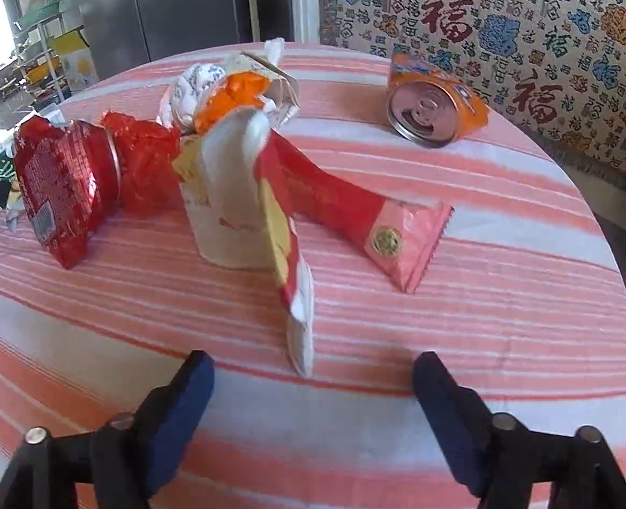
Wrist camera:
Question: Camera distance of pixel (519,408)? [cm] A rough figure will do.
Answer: The camera is separated from pixel (519,408) by 10 cm.

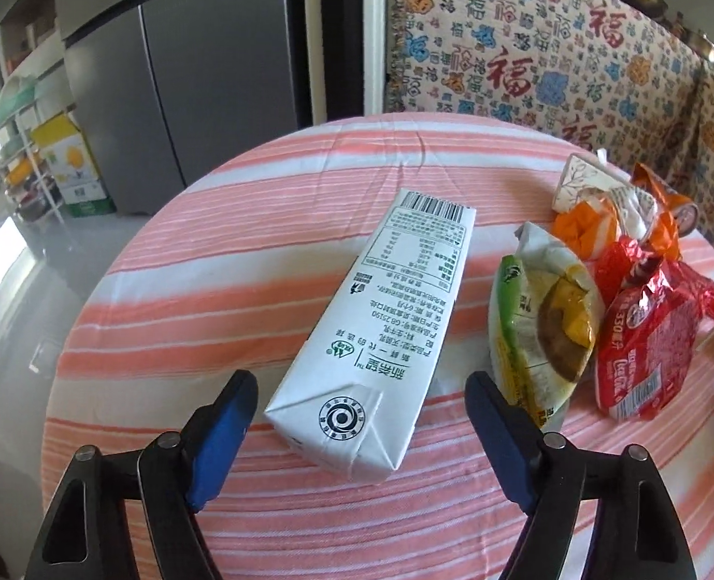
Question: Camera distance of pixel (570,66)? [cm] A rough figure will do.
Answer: The camera is separated from pixel (570,66) by 54 cm.

